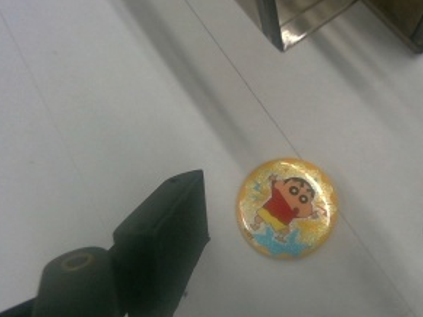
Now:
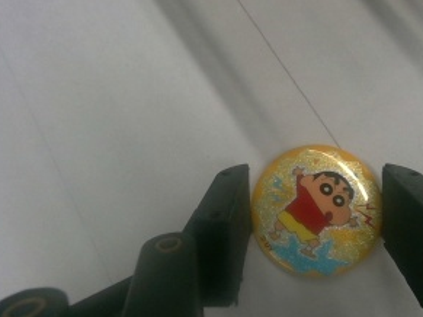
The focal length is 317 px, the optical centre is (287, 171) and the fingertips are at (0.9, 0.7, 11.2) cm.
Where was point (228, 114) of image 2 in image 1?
[216, 136]
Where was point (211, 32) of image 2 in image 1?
[202, 76]
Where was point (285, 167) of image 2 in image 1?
[263, 175]
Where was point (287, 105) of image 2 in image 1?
[262, 129]
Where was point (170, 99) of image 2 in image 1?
[170, 127]
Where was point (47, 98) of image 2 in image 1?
[75, 129]
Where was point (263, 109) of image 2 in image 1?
[243, 132]
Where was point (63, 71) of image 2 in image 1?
[88, 109]
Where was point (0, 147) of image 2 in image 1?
[40, 169]
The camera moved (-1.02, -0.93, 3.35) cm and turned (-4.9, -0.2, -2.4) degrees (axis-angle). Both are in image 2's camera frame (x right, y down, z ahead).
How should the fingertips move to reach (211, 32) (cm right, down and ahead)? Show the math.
In image 1: (202, 76)
Lens distortion: small, but the parallax is too slight for a reliable depth
Depth by eye ≈ 12.4 cm
Right of the camera = (x − centre x) × depth / focal length = (211 − 287) × 12.4 / 317 = -3.0 cm
Down from the camera = (y − centre y) × depth / focal length = (32 − 171) × 12.4 / 317 = -5.4 cm
From the fingertips = (right, down, depth) − fingertips = (-3.0, -5.4, 12.4) − (0.9, 0.7, 11.2) = (-3.9, -6.1, 1.2) cm
Between the fingers? no
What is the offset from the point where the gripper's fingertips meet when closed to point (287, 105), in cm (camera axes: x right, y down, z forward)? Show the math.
In image 1: (262, 129)
Lens distortion: small
With the camera's turn undone = (262, 129) rotated by (4.9, 0.2, 2.4) degrees = (265, 100)
Disparity in x = 265 − 287 = -22 px
Pixels from centre = 265 − 287 = -22 px
Depth = (focal length × move right − pixels from centre × move ahead) / disparity = (317 × (-1.02) − (-22) × 3.35) / (-22) = (-323.34 − (-73.7)) / (-22) = -249.64 / (-22) = 11.3 cm
Right of the camera = (x − centre x) × depth / focal length = (287 − 287) × 11.3 / 317 = 0.0 cm
Down from the camera = (y − centre y) × depth / focal length = (105 − 171) × 11.3 / 317 = -2.4 cm
From the fingertips = (right, down, depth) − fingertips = (0.0, -2.4, 11.3) − (0.9, 0.7, 11.2) = (-0.9, -3.1, 0.1) cm
Between the fingers? no
